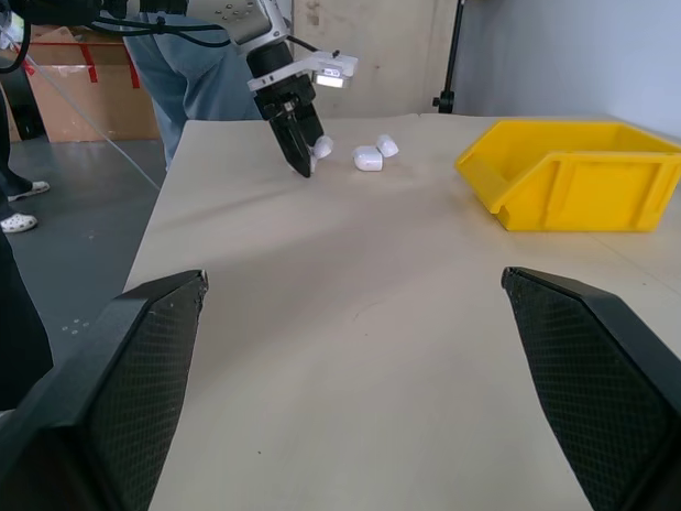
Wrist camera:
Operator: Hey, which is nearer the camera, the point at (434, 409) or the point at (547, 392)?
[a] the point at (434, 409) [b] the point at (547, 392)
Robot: b
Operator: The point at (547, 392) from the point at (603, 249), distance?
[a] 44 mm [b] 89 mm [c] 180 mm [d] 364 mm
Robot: d
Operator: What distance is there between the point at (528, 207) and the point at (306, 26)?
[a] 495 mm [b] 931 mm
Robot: b
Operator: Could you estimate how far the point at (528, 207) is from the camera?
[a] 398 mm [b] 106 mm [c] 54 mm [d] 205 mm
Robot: a
